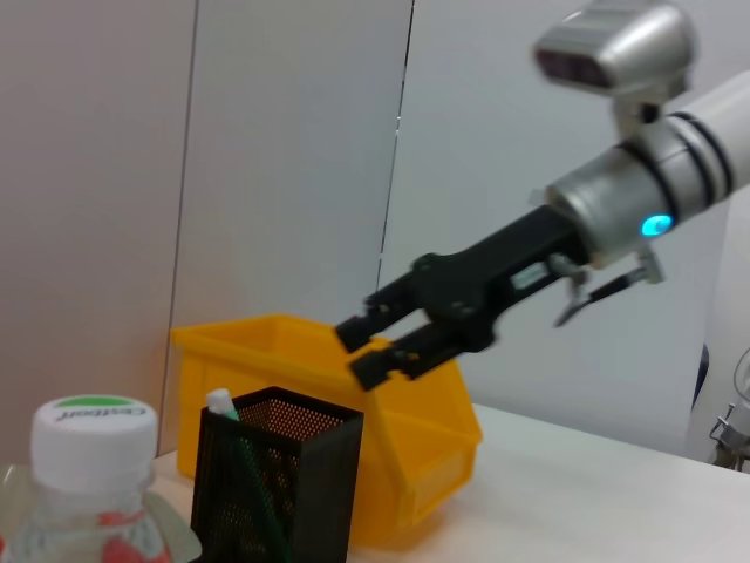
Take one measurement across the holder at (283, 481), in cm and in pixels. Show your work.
True size ≈ 9.6 cm
Opposite edges: (196, 471), (355, 486)
Apparent size = √((355 − 196)² + (486 − 471)²) = 160 px
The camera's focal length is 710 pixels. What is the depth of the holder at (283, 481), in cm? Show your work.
Distance from the camera = focal length × true size / apparent size = 710 × 9.6 / 160 = 42.6 cm
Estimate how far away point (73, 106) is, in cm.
46.5
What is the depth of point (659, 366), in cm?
84.4
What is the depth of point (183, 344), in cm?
54.4
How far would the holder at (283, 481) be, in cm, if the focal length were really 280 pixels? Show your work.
Distance from the camera = focal length × true size / apparent size = 280 × 9.6 / 160 = 16.8 cm
